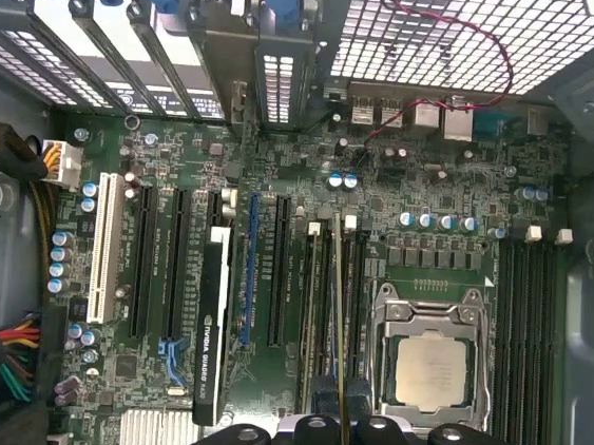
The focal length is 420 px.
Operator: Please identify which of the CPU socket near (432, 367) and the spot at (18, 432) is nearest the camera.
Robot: The spot at (18, 432)
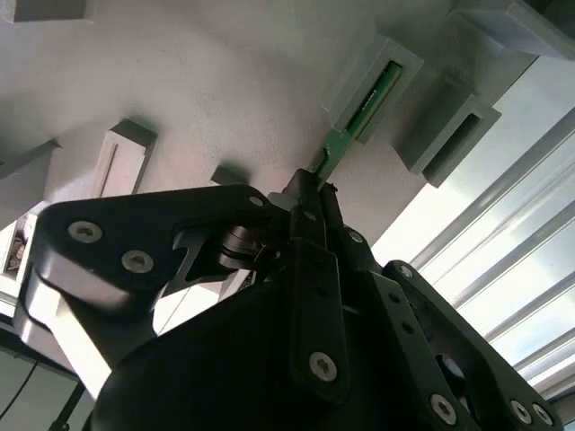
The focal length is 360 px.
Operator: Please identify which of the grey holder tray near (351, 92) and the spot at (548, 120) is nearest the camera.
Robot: The grey holder tray near (351, 92)
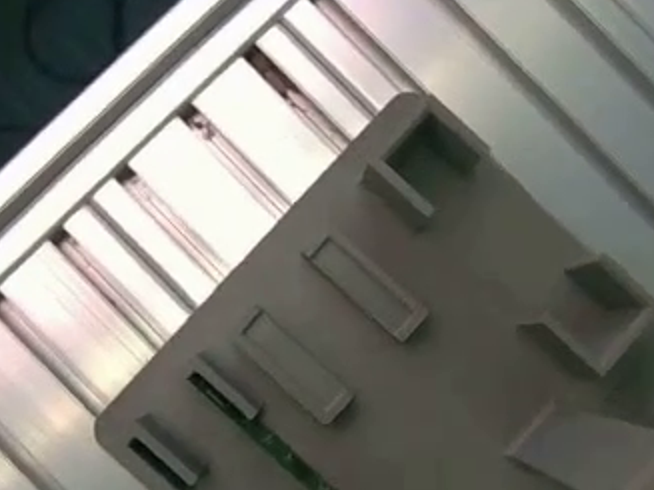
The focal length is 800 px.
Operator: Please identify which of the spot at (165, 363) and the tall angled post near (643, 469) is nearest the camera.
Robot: The tall angled post near (643, 469)
